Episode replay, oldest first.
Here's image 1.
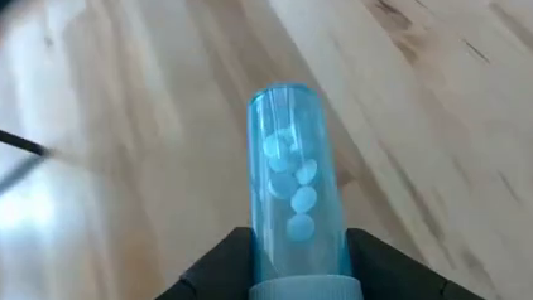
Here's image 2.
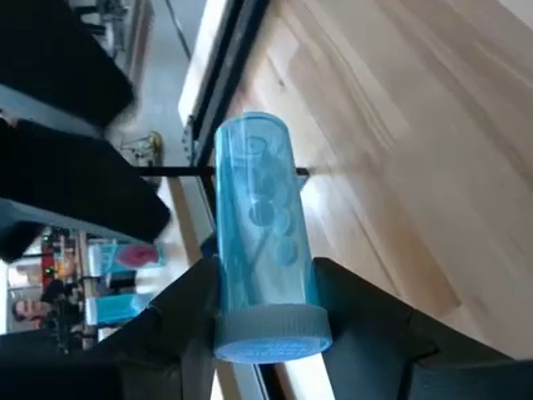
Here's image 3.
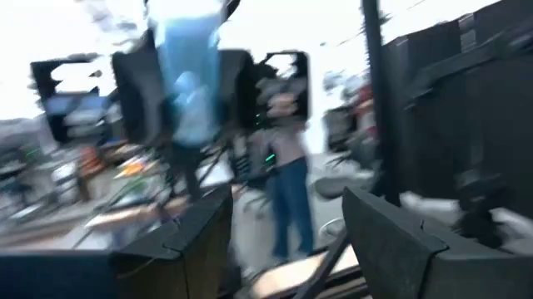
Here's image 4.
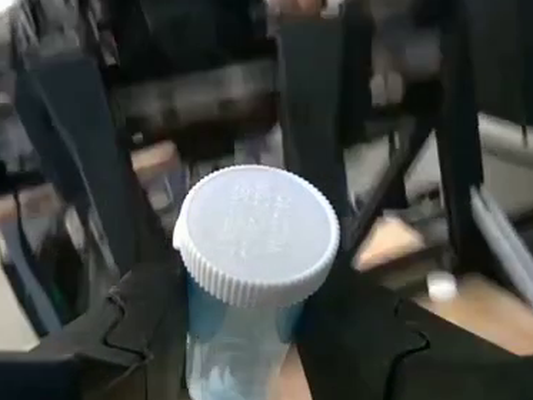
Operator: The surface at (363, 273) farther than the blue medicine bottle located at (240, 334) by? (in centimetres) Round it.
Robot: 53 centimetres.
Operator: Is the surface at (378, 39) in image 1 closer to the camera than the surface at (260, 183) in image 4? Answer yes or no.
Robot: No.
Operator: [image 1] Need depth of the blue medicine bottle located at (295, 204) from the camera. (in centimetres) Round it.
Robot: 10 centimetres.
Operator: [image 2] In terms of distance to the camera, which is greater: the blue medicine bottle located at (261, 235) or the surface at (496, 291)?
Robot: The surface at (496, 291).
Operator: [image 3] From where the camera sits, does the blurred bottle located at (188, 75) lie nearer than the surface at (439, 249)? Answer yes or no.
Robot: No.
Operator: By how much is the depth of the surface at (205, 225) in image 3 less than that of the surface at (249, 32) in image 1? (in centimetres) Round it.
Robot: 20 centimetres.
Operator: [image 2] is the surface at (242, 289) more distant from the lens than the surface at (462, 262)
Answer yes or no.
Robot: No.
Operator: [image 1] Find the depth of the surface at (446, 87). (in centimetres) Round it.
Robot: 20 centimetres.
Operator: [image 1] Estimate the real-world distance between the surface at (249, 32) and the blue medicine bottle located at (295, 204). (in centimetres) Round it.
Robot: 19 centimetres.
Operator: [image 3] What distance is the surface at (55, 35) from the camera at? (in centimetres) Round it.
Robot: 390 centimetres.
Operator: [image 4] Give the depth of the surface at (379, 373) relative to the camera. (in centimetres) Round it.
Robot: 7 centimetres.
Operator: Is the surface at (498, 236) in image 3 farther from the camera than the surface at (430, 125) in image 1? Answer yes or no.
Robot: Yes.
